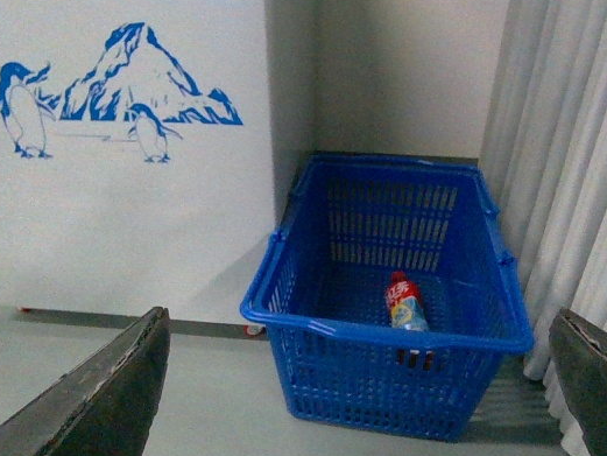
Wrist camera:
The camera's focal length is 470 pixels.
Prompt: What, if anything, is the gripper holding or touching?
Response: Nothing.

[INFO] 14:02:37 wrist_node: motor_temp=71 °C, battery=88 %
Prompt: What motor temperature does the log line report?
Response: 71 °C

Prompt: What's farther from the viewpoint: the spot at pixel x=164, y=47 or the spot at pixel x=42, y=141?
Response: spot at pixel x=42, y=141

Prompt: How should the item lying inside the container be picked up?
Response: Grasp it gently around its middle.

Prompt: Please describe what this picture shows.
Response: An open blue plastic basket with a red and white item inside stands on a pale floor, beside a white surface decorated with blue drawings of penguins and a mountain.

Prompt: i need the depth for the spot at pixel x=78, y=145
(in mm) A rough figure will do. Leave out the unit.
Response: 655

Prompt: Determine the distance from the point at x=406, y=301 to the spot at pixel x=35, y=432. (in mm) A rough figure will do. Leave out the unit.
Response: 777

